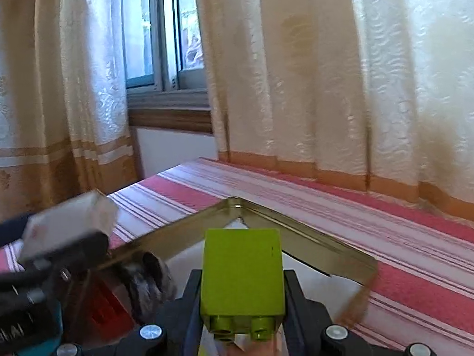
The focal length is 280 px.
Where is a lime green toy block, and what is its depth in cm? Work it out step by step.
Location: (243, 267)
Opposite edges: (242, 229), (242, 333)
Size in pixels = 333 - 229 = 104 px
Real size ≈ 4.2 cm
Depth = focal length * real size / size in pixels = 280 * 4.2 / 104 = 11.3 cm
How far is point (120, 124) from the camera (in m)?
0.841
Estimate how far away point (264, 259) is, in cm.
10.9
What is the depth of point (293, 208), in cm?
42.3
